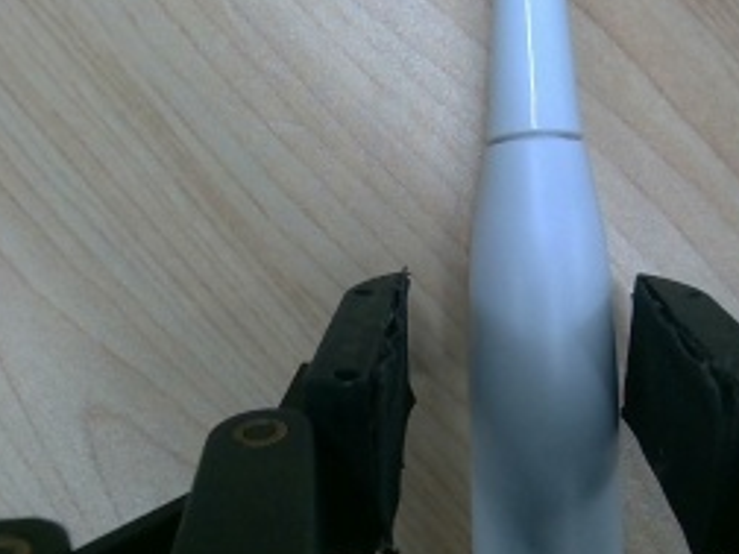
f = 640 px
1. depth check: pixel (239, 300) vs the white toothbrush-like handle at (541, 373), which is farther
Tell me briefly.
Pixel (239, 300) lies farther out.
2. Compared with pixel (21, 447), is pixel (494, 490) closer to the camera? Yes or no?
yes
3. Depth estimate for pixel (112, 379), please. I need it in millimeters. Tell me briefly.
That's 124 millimeters.
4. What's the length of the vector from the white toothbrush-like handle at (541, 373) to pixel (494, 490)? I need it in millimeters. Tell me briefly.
Around 18 millimeters, point to point.
